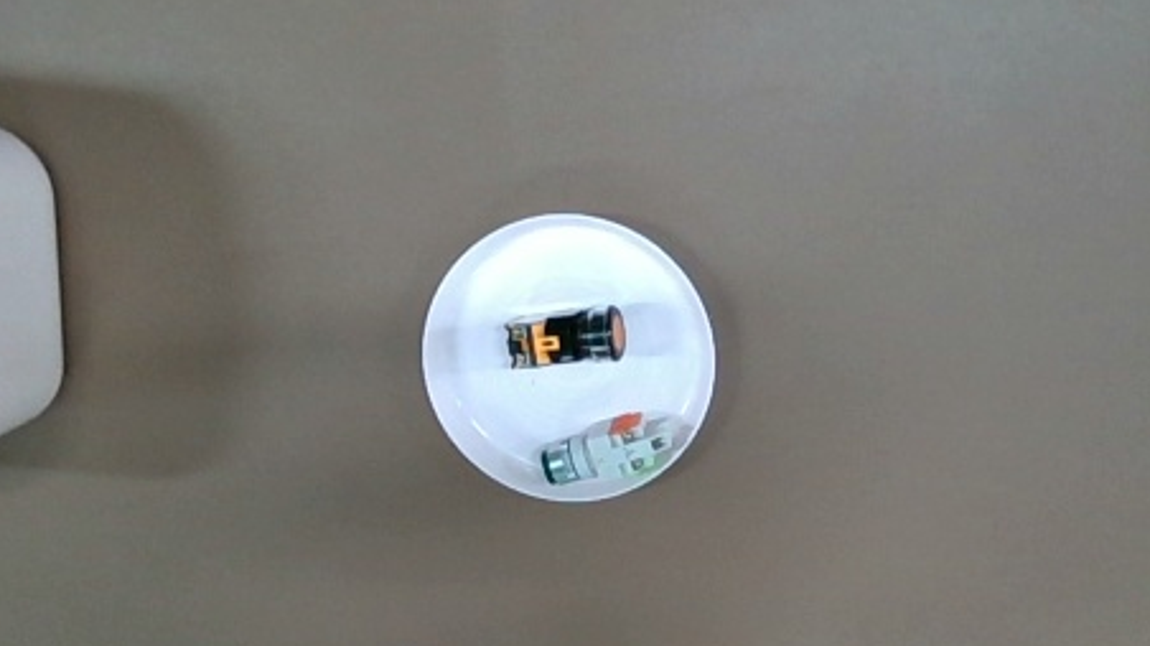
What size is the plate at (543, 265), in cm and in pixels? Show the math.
Physical size ≈ 18.3 cm
Opposite edges: (423, 357), (713, 357)
Size in pixels = 713 - 423 = 290 px
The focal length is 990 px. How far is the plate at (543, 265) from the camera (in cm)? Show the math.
Distance = focal length × physical size / size in pixels = 990 × 18.3 / 290 = 62.5 cm
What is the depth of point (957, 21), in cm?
57.9
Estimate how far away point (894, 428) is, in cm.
63.3
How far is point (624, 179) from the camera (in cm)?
60.9
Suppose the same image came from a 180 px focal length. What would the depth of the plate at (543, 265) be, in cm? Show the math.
Distance = focal length × physical size / size in pixels = 180 × 18.3 / 290 = 11.4 cm
